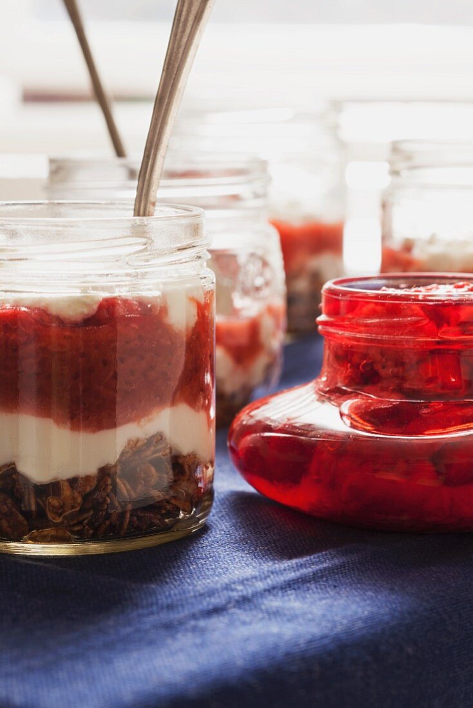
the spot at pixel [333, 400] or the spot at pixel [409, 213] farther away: The spot at pixel [409, 213].
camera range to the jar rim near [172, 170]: 533mm.
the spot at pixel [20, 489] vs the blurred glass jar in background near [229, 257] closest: The spot at pixel [20, 489].
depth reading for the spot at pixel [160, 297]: 400mm.
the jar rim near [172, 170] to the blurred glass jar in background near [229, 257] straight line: 41mm.
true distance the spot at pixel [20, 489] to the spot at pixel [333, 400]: 93mm.
